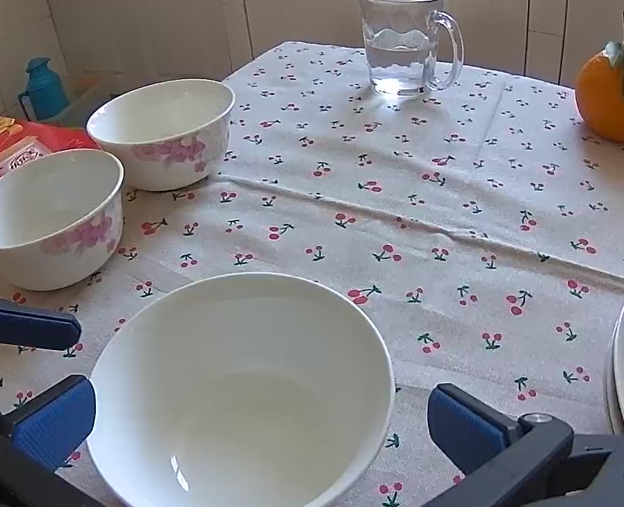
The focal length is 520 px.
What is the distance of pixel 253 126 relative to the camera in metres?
0.436

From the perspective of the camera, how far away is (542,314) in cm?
25.8

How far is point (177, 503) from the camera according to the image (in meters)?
0.150

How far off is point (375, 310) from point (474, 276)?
0.204ft

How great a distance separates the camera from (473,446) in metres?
0.110

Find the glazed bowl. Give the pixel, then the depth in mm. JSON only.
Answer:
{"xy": [240, 396], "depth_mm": 200}

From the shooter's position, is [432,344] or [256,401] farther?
[432,344]

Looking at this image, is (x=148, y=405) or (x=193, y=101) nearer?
(x=148, y=405)

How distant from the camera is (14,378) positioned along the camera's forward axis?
0.796 ft

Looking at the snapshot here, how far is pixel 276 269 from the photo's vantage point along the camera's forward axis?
298 millimetres

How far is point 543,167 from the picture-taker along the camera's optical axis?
0.368 meters

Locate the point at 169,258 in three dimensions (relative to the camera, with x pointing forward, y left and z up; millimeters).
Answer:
(312, 88, -3)

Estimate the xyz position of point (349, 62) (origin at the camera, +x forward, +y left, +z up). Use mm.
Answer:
(535, -44, 206)

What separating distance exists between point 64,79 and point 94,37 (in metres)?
0.235

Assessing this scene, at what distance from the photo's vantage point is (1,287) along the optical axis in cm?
29.6

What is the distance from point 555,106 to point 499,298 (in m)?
0.277

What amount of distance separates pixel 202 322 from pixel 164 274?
0.369 feet
